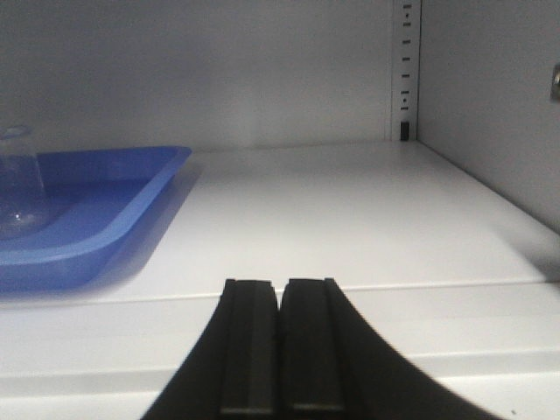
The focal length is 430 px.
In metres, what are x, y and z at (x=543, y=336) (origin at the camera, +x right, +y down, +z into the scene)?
(0.108, 0.057, 0.178)

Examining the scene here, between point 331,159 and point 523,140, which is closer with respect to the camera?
point 523,140

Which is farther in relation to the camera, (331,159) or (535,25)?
(331,159)

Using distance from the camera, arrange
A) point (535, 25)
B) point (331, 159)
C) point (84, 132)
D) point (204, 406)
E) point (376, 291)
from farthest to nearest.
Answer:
1. point (84, 132)
2. point (331, 159)
3. point (535, 25)
4. point (376, 291)
5. point (204, 406)

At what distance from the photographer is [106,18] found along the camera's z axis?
52.4 centimetres

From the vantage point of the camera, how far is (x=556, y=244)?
10.26 inches

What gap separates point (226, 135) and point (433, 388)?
0.519 m

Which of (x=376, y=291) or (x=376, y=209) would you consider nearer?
(x=376, y=291)

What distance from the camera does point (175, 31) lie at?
52.9 cm

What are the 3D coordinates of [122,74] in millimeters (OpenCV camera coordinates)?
(-196, -152, 544)

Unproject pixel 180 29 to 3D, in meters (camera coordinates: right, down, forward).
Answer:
(-0.119, -0.202, 0.528)

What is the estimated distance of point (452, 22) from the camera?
17.05 inches

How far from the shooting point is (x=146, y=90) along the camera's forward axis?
55.0 centimetres

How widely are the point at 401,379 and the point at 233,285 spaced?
0.048 metres

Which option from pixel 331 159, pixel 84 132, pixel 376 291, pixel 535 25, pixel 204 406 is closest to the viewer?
pixel 204 406

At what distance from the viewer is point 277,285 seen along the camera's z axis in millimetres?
235

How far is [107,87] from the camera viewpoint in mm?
549

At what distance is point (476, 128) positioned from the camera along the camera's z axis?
394mm

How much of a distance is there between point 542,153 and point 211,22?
0.392 m

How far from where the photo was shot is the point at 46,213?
0.356 meters

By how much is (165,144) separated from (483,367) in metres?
0.480

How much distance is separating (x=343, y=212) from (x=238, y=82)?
283 mm
